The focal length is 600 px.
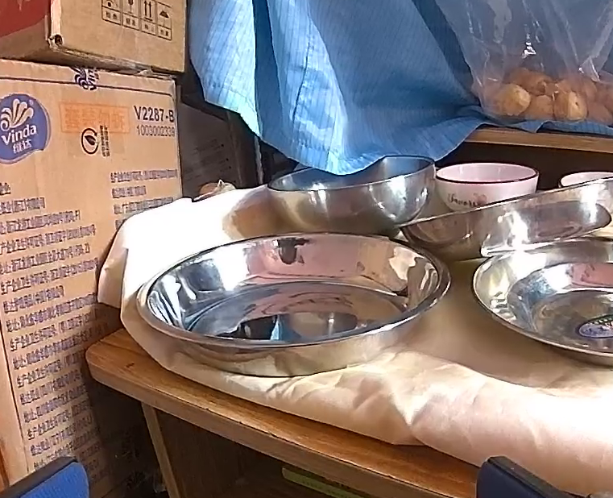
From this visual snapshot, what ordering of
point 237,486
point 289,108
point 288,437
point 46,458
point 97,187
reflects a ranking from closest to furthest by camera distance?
point 288,437 → point 46,458 → point 97,187 → point 237,486 → point 289,108

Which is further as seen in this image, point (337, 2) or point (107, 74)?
point (337, 2)

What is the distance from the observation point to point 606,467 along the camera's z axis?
173 mm

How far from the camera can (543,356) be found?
0.868 feet

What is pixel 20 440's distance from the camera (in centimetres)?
28.6

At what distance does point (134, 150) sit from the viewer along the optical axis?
388 mm

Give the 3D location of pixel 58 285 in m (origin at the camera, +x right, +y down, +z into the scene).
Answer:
(-0.138, 0.018, 0.317)

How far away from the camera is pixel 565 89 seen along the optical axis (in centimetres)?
47.5

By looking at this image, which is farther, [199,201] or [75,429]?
[199,201]

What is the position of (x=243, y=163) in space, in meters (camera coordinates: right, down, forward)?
(-0.052, -0.072, 0.500)

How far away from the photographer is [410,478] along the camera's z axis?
0.21m

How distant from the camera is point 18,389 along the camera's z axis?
28.5 cm

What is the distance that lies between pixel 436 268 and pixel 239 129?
0.24m

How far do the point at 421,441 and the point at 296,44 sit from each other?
33.3 centimetres

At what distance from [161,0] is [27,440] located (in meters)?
0.32

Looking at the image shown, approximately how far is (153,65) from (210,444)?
0.886ft

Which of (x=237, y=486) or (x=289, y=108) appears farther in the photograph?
(x=289, y=108)

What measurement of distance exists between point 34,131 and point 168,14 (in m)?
0.18

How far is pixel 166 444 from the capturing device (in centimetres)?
35.2

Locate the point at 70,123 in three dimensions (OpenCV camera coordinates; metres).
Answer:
(-0.137, -0.076, 0.330)

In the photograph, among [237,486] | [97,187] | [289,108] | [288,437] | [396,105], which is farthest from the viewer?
[396,105]

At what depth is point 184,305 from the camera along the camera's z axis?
0.33m

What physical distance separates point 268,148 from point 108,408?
25.7 cm
